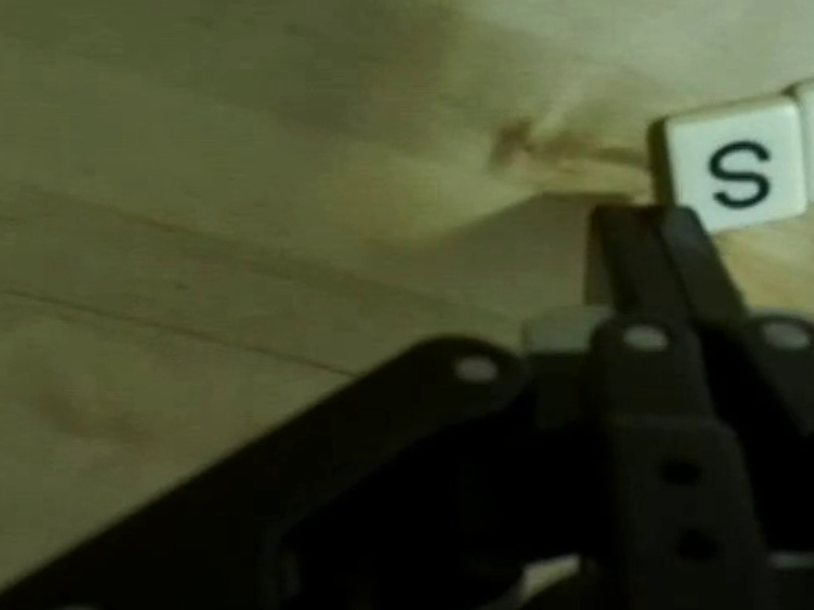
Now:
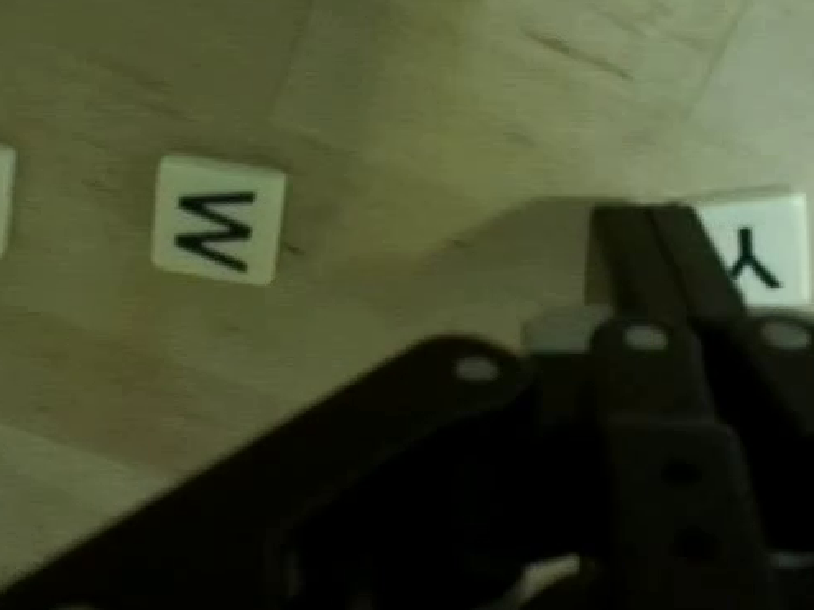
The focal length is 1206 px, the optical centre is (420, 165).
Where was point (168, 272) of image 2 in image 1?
out of view
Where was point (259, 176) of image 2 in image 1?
out of view
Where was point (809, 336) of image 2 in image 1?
on the gripper
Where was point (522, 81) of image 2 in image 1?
out of view
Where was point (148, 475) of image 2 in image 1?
out of view
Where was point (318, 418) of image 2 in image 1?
on the gripper
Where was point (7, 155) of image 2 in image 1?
out of view
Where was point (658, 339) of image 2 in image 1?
on the gripper
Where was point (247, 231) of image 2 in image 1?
out of view
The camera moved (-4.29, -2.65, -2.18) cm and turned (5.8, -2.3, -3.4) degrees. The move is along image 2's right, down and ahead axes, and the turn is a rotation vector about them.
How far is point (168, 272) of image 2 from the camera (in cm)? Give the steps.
Same point in image 1: out of view, so can't triangulate
Depth by eye ≈ 18.9 cm
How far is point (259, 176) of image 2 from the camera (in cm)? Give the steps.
Same point in image 1: out of view, so can't triangulate
Depth by eye ≈ 17.7 cm
